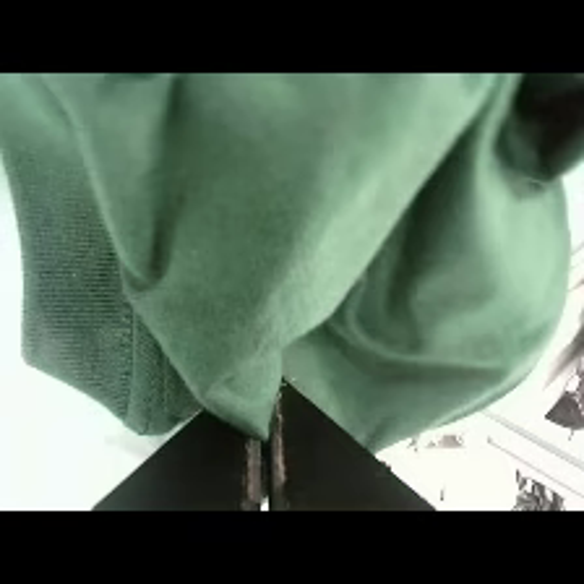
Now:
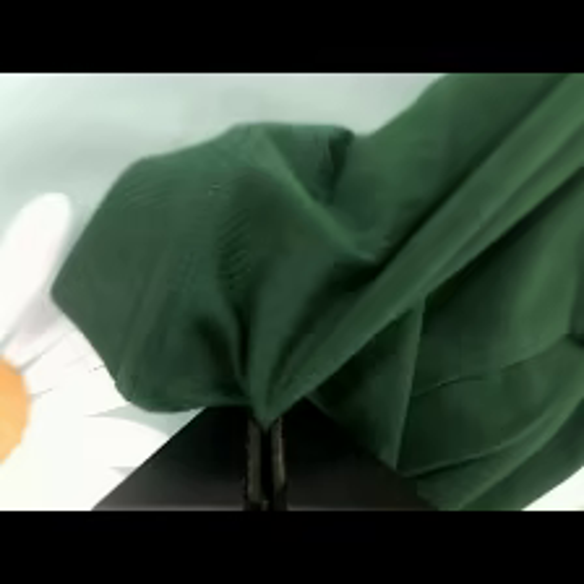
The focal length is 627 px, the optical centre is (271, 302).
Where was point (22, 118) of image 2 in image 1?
out of view
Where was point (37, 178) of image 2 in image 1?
out of view
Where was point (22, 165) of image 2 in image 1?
out of view
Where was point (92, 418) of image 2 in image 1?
out of view
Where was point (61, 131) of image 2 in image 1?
out of view
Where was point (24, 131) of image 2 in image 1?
out of view
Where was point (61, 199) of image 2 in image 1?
out of view
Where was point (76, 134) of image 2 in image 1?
out of view
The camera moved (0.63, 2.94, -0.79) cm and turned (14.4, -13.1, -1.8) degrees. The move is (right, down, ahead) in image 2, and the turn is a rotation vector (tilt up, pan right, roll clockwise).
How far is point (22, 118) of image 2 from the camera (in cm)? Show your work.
Same point in image 1: out of view, so can't triangulate
Depth ≈ 15.2 cm
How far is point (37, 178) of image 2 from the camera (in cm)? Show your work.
Same point in image 1: out of view, so can't triangulate
Depth ≈ 15.7 cm
